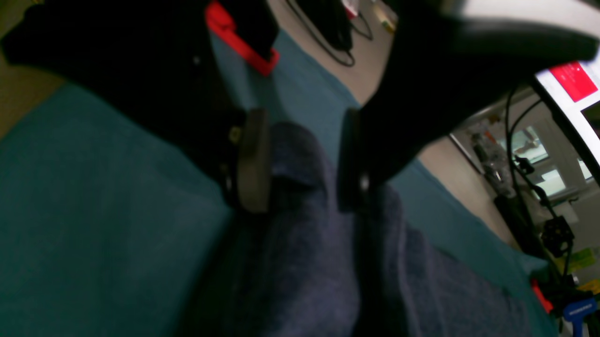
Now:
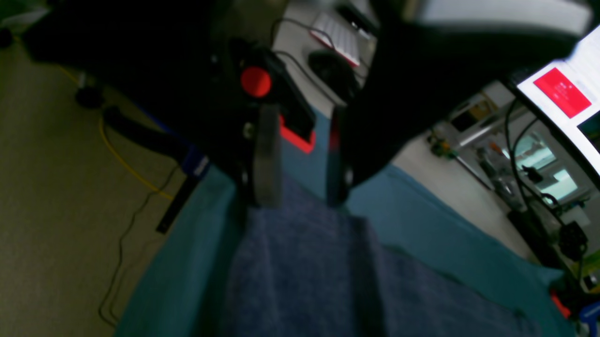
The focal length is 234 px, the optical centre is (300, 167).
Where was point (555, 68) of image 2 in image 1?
hidden
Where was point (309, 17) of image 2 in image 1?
out of view
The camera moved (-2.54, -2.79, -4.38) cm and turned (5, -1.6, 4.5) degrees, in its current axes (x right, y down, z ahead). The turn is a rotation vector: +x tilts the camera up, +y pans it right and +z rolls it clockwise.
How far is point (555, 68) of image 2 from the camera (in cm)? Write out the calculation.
Match in image 1: hidden, so can't triangulate
Depth ≈ 60.1 cm
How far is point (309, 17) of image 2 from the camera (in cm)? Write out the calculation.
Match in image 1: out of view, so can't triangulate
Depth ≈ 56.7 cm
